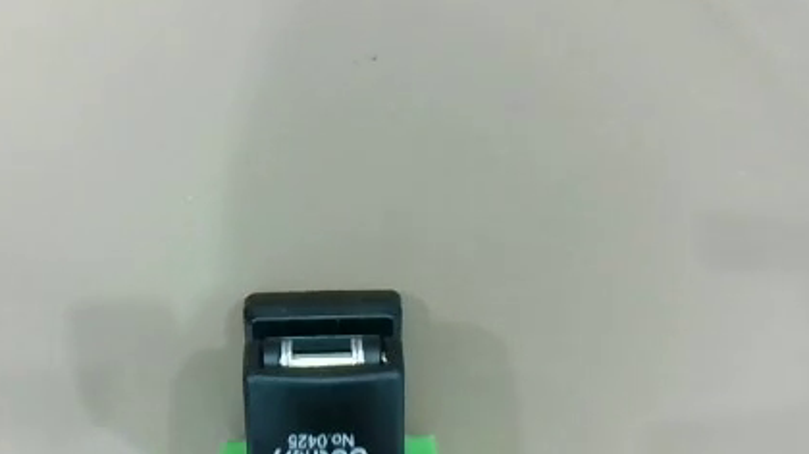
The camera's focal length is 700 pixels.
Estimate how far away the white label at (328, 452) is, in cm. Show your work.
Real span ≈ 1.5 cm
Edge pixels: (274, 452), (366, 452)
Span in the image = 366 - 274 = 92 px
Distance = focal length · real span / span in the image = 700 · 1.5 / 92 = 11.4 cm
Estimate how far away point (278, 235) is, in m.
0.141
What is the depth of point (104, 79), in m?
0.128
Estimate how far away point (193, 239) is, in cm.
14.2
